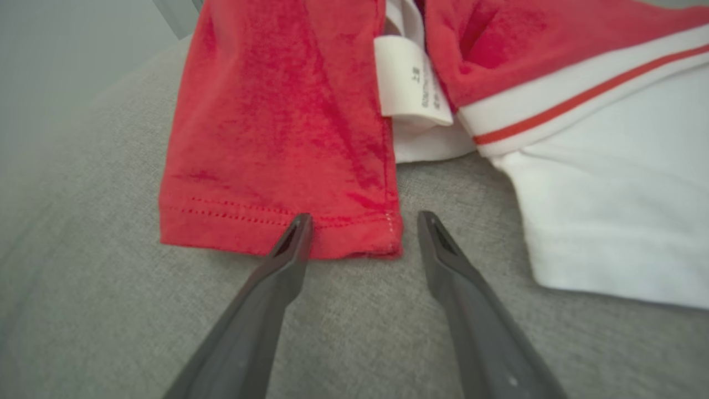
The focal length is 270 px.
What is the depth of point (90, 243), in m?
0.156
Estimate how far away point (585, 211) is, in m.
0.087
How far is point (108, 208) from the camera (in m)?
0.170
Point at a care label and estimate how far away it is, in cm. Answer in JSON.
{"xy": [412, 97], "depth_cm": 8.9}
